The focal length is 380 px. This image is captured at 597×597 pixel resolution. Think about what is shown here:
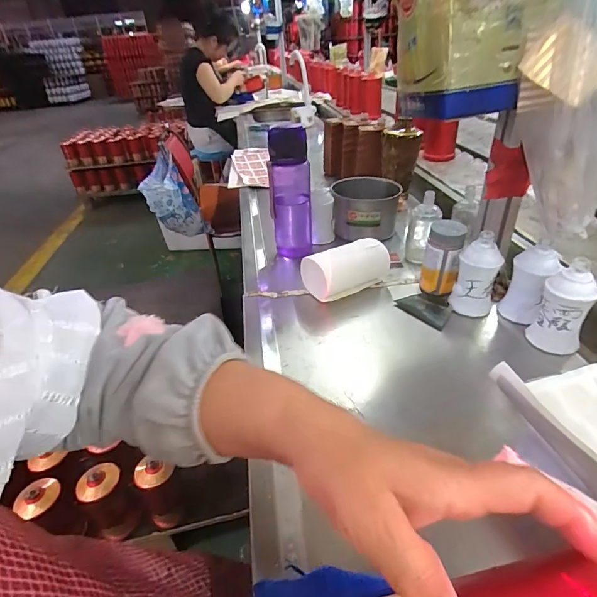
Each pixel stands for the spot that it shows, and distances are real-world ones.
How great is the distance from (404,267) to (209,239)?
1.749m

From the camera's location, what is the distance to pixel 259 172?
1.112 m

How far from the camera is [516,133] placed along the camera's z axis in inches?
19.47

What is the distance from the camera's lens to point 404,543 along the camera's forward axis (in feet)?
0.543

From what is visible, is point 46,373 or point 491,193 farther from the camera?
point 491,193

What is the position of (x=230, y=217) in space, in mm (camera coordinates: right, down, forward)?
(-283, -341, 1593)

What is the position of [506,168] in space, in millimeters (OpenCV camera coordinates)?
(284, -177, 519)

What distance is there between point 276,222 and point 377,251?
0.694 feet

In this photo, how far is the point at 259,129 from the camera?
1.939 metres

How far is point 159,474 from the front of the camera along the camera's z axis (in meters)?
0.818

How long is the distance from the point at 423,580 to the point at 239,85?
9.356 feet

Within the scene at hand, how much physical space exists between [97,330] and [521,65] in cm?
48.7

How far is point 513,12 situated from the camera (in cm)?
38.2

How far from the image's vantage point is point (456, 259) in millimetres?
563

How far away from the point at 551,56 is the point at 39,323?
20.99 inches

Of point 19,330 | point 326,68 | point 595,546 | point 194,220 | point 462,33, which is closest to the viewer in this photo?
point 595,546

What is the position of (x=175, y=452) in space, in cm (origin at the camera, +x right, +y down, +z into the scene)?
(-8.3, 10.3, 25.6)

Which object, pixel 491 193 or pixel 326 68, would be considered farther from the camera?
pixel 326 68

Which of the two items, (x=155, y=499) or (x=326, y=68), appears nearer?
(x=155, y=499)

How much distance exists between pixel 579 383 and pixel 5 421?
0.452 metres

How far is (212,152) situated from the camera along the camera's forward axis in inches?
101.86

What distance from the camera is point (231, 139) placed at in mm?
2723

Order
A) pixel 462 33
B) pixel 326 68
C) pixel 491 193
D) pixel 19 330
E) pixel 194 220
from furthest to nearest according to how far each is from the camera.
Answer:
1. pixel 326 68
2. pixel 194 220
3. pixel 491 193
4. pixel 462 33
5. pixel 19 330
